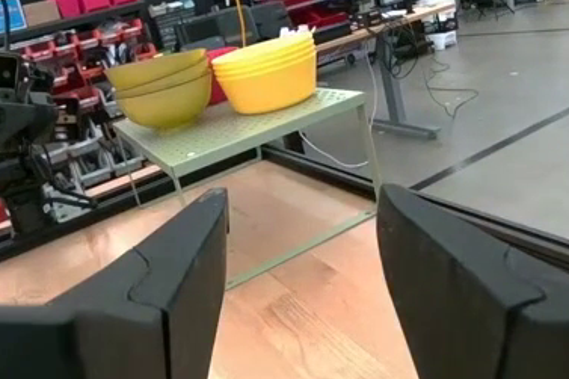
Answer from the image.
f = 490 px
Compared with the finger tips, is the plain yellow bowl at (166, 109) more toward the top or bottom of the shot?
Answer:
Top.
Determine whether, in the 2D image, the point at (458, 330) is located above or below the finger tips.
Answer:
Below.
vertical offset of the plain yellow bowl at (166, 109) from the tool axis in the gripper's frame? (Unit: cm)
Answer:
Down 11.7 cm.
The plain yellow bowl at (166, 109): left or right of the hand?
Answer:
Left.
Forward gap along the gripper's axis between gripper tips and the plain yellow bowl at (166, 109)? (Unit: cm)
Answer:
Around 40.2 cm.
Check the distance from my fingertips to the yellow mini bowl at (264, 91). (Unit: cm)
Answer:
Around 37.5 cm.
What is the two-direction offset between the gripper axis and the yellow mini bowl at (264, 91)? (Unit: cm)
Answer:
Right 0.2 cm, down 8.6 cm.
